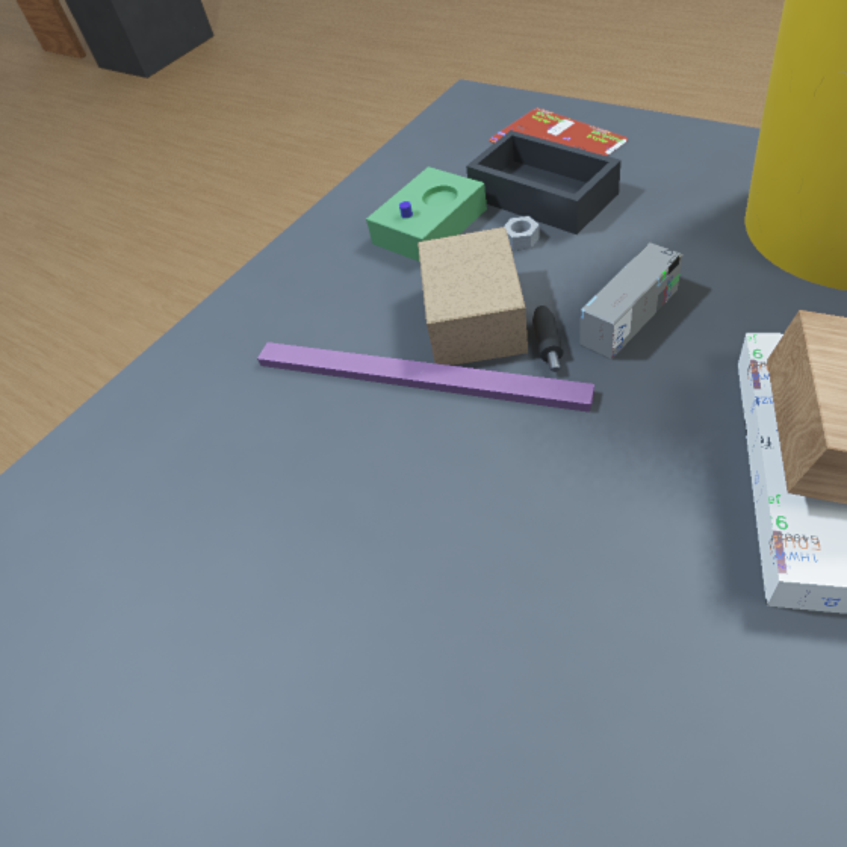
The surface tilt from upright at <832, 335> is 78°.
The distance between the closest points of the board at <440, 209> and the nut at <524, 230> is 0.029m.
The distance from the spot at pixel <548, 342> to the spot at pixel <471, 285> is 0.050m.
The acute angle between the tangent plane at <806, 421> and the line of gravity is 12°.
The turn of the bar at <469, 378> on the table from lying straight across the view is 18°.
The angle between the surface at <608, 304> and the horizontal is 0°.
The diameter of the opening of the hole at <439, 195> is 0.023m.
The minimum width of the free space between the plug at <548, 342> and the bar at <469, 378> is 0.006m.
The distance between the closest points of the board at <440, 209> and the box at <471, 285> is 0.022m.
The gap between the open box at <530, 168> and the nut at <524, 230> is 0.010m.
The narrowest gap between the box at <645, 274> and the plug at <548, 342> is 0.010m.
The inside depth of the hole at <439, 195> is 0.004m.
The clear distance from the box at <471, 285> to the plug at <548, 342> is 0.005m.
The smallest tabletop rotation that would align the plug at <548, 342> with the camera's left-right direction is 87°.
